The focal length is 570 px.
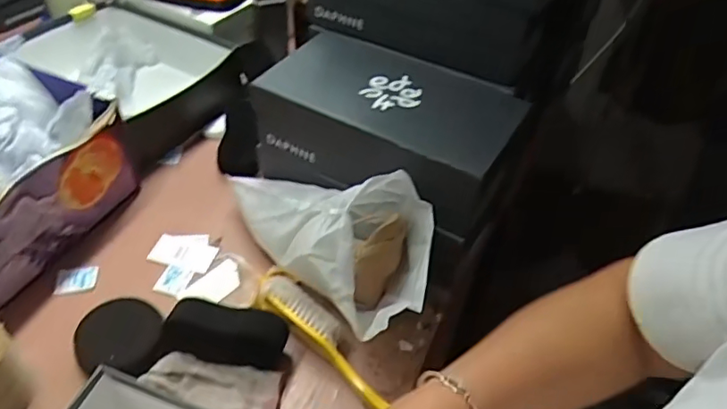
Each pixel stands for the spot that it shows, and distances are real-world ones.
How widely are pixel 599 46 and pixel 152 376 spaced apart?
3.005 ft

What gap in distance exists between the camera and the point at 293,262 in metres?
0.616

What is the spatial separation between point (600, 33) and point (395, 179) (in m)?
0.625

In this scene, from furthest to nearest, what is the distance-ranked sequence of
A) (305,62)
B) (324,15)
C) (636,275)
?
(324,15) → (305,62) → (636,275)

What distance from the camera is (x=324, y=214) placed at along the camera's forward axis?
596 mm

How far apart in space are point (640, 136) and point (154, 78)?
0.934 m

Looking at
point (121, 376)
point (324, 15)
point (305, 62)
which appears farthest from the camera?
point (324, 15)

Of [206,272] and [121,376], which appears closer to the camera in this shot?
[121,376]

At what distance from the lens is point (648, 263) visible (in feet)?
1.239

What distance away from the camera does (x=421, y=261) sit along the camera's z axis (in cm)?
58.7

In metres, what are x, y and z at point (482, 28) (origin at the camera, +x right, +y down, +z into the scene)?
(0.154, -0.227, 0.732)

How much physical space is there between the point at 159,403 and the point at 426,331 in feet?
0.962

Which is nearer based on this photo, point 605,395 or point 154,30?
point 605,395

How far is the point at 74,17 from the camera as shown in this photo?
91.9 centimetres

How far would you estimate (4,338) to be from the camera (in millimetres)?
547

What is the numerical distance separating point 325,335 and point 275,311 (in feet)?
0.202

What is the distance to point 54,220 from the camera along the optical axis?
65.6 cm

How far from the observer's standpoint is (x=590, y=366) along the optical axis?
0.392m

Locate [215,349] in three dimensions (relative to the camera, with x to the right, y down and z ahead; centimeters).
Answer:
(-15.4, 15.1, 59.1)

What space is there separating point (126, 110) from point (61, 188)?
12.55 inches

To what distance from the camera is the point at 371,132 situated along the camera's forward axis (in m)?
0.610

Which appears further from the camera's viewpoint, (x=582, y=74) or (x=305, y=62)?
(x=582, y=74)

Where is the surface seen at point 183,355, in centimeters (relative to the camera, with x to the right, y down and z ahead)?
(-18.9, 15.9, 59.8)
